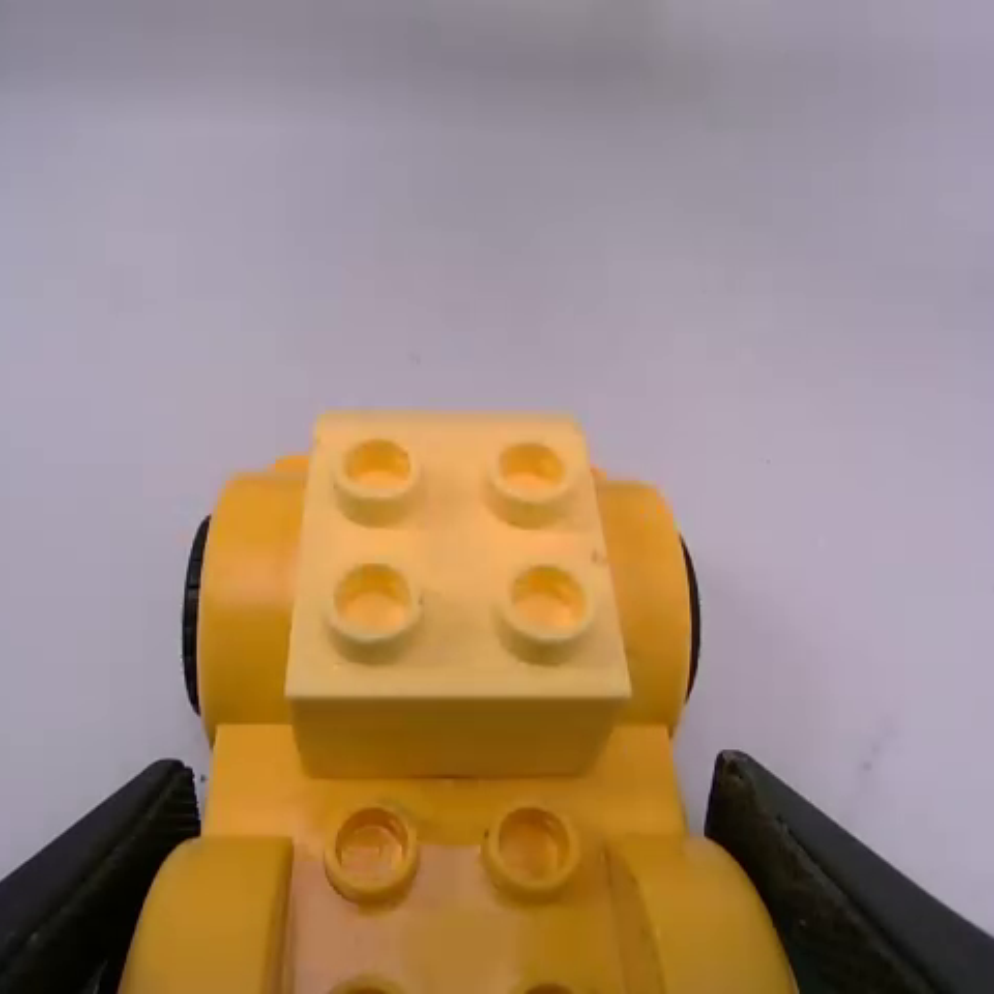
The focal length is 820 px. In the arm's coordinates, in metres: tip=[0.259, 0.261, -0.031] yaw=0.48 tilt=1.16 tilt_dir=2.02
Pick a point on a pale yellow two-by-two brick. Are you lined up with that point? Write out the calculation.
Pale yellow two-by-two brick: at (452, 674)
Spot straight below the gripper: (449, 804)
Error right in the picture ≈ -0.002 m
Error up in the picture ≈ 0.000 m
Picture right, in the arm's axes = (cos(yaw), sin(yaw)) = (cos(0.48), sin(0.48)) = (0.887, 0.462)
Picture up, in the arm's axes = (-sin(yaw), cos(yaw)) = (-0.462, 0.887)
Move = error right × picture right + error up × picture up = -0.002 × (0.887, 0.462) + 0.000 × (-0.462, 0.887) = (-0.002, -0.001) m
Goal = tip + move = (0.259, 0.261) + (-0.002, -0.001) = (0.257, 0.260) m
Length of the move = √((-0.002)² + (-0.001)²) = 0.002 m
Lined up (within 0.02 m)? 0.002 < 0.02, so yes
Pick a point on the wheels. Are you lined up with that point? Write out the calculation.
Wheels: at (191, 626)
Spot straight below the gripper: (449, 804)
Error right in the picture ≈ -0.031 m
Error up in the picture ≈ 0.014 m
Picture right, in the arm's axes = (cos(yaw), sin(yaw)) = (cos(0.48), sin(0.48)) = (0.887, 0.462)
Picture up, in the arm's axes = (-sin(yaw), cos(yaw)) = (-0.462, 0.887)
Move = error right × picture right + error up × picture up = -0.031 × (0.887, 0.462) + 0.014 × (-0.462, 0.887) = (-0.034, -0.002) m
Goal = tip + move = (0.259, 0.261) + (-0.034, -0.002) = (0.225, 0.259) m
Length of the move = √((-0.034)² + (-0.002)²) = 0.034 m
Lined up (within 0.02 m)? 0.034 ≥ 0.02, so no
